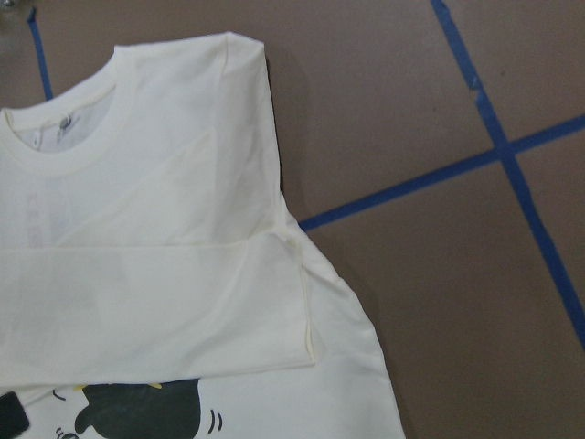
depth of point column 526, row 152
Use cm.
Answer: 30.8 centimetres.
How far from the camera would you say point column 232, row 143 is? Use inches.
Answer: 15.1 inches.
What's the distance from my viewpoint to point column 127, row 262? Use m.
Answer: 0.412 metres.
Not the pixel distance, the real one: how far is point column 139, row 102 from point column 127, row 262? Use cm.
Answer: 16.1 centimetres.
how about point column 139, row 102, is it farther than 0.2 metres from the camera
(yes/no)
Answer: Yes.
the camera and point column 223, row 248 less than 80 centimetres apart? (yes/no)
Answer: Yes.
